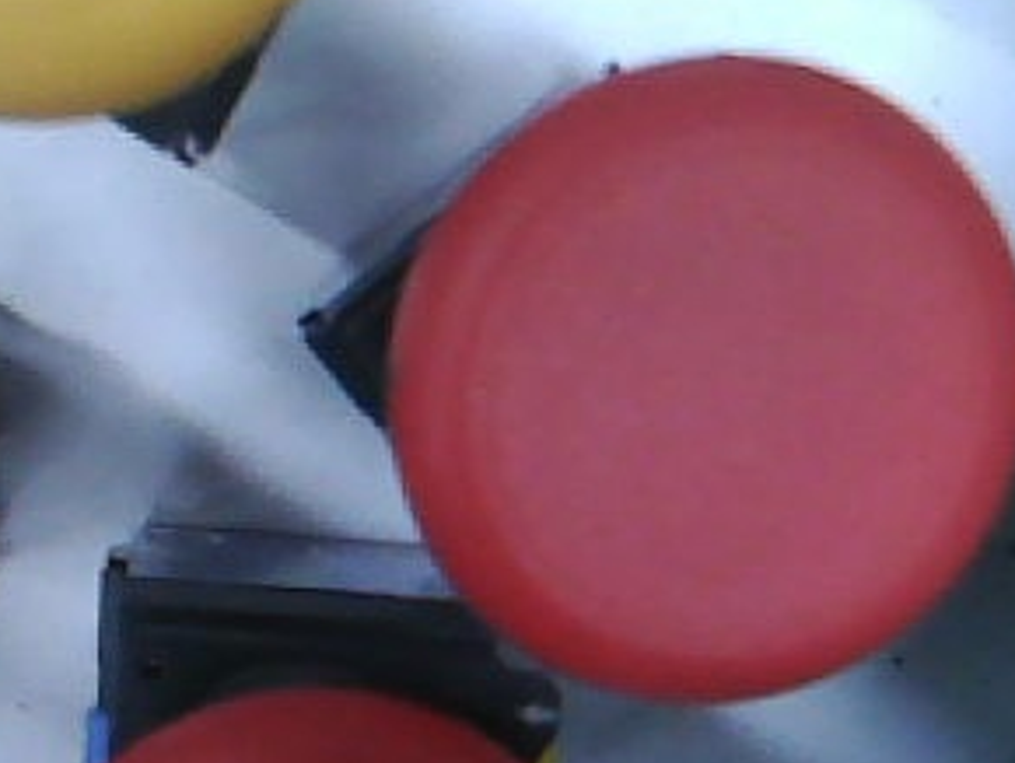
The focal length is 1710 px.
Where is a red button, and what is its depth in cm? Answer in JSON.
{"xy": [712, 348], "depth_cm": 9.9}
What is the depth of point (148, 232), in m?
0.169
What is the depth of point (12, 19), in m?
0.092
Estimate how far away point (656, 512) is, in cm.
10.1
